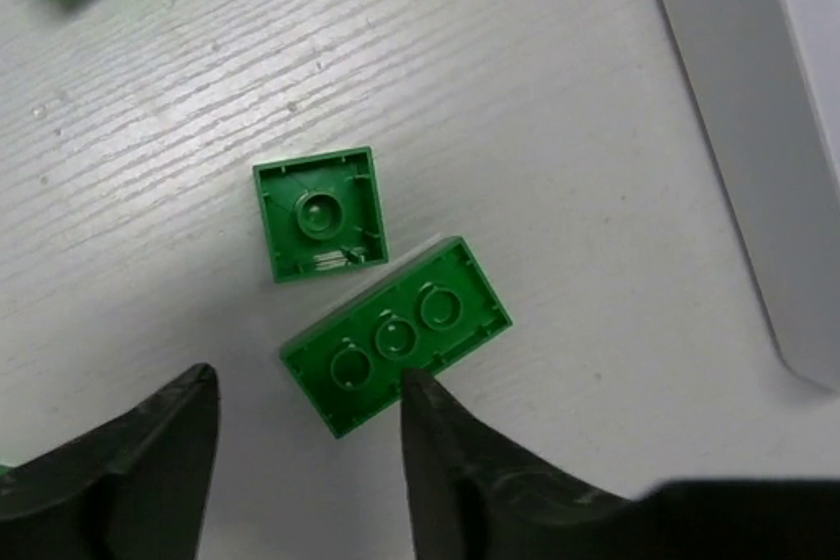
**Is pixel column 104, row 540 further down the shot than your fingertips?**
Yes.

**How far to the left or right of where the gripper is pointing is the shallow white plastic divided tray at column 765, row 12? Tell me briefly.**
From here, 11.6 centimetres right.

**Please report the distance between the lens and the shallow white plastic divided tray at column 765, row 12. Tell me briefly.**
16.3 centimetres.

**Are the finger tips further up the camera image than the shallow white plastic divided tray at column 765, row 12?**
No.

